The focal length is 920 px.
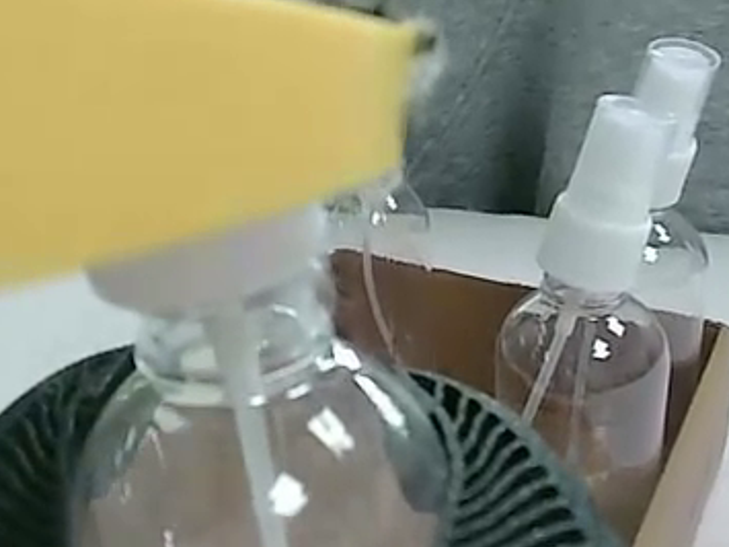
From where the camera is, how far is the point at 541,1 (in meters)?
0.446

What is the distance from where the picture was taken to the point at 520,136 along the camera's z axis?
0.491 m

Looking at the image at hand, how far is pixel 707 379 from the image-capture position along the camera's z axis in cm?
28.4

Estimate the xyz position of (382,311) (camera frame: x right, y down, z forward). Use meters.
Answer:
(0.007, 0.014, 0.346)

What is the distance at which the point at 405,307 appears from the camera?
0.347 meters

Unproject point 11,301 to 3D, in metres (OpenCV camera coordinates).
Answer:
(-0.185, 0.015, 0.474)

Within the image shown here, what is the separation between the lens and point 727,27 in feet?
1.379

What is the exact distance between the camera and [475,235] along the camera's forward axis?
507mm

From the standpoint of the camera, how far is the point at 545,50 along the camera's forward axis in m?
0.455

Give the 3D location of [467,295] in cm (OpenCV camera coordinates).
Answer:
(3.8, 0.8, 35.1)

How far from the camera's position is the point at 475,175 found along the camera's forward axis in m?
0.511

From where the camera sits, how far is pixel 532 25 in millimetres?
453
